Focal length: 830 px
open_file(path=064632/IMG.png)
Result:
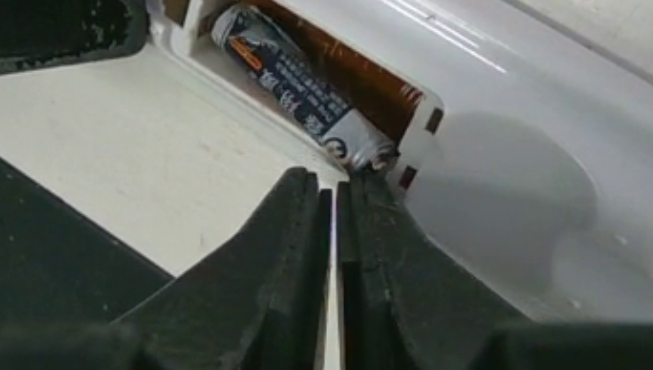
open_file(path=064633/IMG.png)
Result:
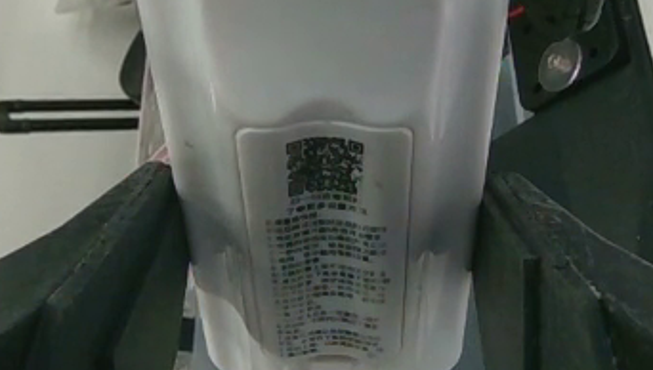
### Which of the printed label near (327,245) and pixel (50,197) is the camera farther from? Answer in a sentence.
Of the printed label near (327,245) and pixel (50,197), the camera is farther from pixel (50,197).

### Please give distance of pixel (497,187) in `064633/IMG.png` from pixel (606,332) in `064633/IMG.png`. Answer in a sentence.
The 3D distance between pixel (497,187) in `064633/IMG.png` and pixel (606,332) in `064633/IMG.png` comes to 52mm.

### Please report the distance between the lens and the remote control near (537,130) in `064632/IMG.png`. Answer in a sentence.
Relative to the camera, the remote control near (537,130) in `064632/IMG.png` sits at a depth of 131mm.

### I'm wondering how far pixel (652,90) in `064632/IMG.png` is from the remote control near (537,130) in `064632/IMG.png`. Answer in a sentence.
Going straight from the remote control near (537,130) in `064632/IMG.png` to pixel (652,90) in `064632/IMG.png` covers 20mm.

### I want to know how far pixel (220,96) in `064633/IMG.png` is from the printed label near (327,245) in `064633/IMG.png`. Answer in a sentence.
Taking depth into account, pixel (220,96) in `064633/IMG.png` and the printed label near (327,245) in `064633/IMG.png` are 31mm apart.

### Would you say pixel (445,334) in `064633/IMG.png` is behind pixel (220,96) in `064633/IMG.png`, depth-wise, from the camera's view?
yes

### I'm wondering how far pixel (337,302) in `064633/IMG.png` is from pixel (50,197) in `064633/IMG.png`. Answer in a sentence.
The 3D distance between pixel (50,197) in `064633/IMG.png` and pixel (337,302) in `064633/IMG.png` comes to 2369mm.

